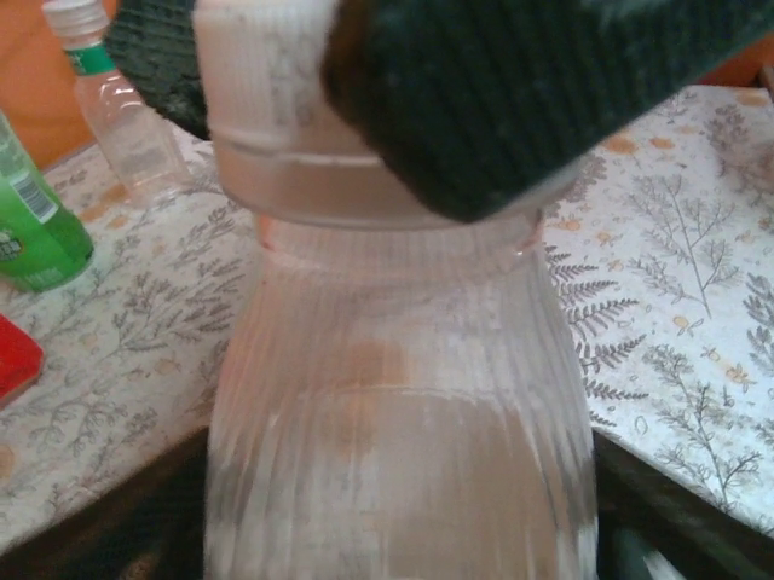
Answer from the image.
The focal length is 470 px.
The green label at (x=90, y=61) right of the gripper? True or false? false
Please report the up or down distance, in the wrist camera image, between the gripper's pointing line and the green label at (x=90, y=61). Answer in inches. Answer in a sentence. To line the gripper up with the green label at (x=90, y=61) in its own frame, it must move 2.8 inches up.
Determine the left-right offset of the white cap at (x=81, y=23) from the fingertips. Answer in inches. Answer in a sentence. Taken left-right from the claw, the white cap at (x=81, y=23) is located 9.0 inches left.
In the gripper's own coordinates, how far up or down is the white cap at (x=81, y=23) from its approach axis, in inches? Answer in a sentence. Measured in the wrist cam image, the white cap at (x=81, y=23)'s vertical distance from the end effector's aim line is 3.7 inches up.
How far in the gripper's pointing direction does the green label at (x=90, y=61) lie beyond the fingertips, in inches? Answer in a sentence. The axial distance from the jaws to the green label at (x=90, y=61) is 12.7 inches.
